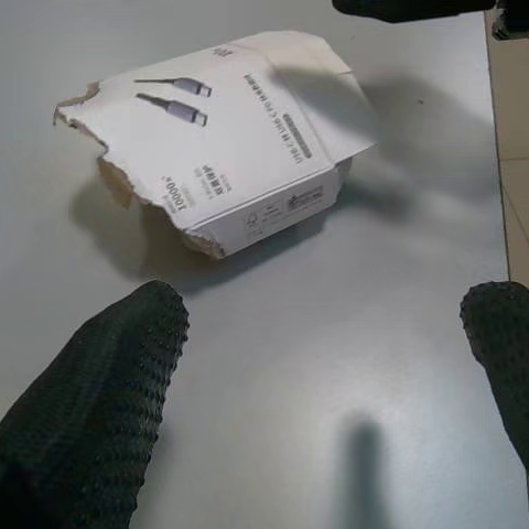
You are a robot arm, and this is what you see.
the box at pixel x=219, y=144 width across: 4 inches.
